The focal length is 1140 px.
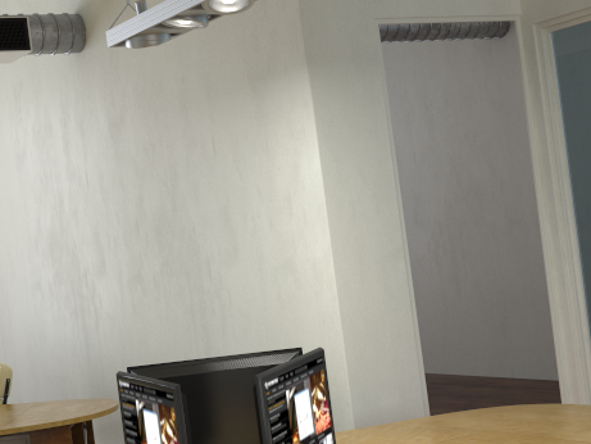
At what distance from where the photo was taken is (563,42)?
7.62 meters

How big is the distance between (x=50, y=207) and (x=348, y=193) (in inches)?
155

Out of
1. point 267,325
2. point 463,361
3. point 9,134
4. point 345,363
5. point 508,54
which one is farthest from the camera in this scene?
point 463,361

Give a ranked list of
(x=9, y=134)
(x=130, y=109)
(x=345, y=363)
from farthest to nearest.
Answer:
(x=9, y=134) > (x=130, y=109) > (x=345, y=363)

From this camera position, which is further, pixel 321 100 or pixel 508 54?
pixel 508 54

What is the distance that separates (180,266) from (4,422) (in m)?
1.67

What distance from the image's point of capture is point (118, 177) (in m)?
8.79

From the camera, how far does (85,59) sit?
9.06 meters

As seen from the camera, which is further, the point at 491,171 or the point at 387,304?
the point at 491,171

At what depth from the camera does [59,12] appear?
30.7 feet

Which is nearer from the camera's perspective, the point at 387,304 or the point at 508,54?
the point at 387,304

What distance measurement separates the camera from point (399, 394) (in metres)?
6.93

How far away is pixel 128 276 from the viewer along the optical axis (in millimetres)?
8823

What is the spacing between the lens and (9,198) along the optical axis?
35.0 ft

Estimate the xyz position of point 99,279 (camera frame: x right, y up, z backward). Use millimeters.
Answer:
(-1617, -470, -9254)

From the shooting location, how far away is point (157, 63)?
8127 millimetres

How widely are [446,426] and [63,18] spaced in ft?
15.7

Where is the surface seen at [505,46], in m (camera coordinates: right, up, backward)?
(2.06, 1.74, -11.82)

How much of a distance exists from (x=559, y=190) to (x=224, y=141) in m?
2.19

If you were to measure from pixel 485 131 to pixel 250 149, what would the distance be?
5369mm

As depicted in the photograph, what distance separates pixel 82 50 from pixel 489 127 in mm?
4777

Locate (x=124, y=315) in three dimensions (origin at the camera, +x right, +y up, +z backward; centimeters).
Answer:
(-136, -74, -894)

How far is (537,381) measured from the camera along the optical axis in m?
11.8
